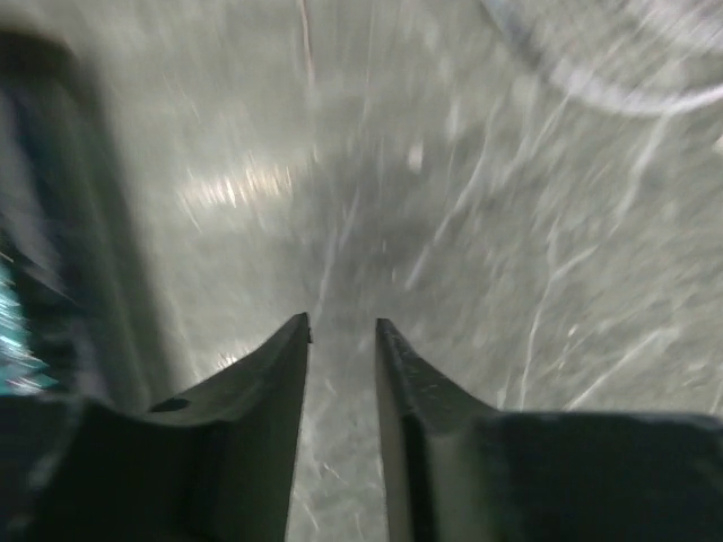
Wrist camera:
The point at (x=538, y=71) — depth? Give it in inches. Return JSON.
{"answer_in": 9.0}
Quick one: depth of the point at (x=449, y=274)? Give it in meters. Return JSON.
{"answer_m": 0.244}
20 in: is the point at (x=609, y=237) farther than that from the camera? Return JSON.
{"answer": false}
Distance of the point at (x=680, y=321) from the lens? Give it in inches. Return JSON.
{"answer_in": 10.3}
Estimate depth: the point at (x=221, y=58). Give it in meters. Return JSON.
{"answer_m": 0.214}
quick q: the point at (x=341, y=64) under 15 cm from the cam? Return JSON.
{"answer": false}
